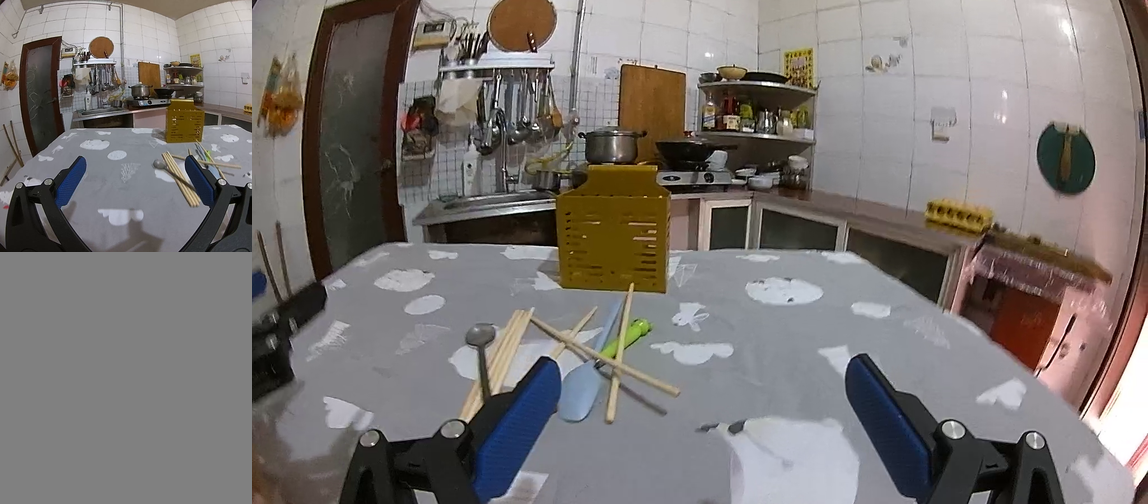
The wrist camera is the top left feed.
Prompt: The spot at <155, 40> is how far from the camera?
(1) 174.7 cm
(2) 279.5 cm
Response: 1

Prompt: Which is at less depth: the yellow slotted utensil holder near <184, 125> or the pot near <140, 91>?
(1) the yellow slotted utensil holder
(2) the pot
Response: 1

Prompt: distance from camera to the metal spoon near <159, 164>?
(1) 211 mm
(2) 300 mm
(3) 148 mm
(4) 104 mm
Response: 2

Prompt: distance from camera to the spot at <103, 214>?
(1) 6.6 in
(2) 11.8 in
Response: 1

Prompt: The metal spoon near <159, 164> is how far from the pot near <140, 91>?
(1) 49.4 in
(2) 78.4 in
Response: 1

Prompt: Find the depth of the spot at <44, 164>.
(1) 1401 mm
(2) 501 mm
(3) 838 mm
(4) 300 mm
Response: 4

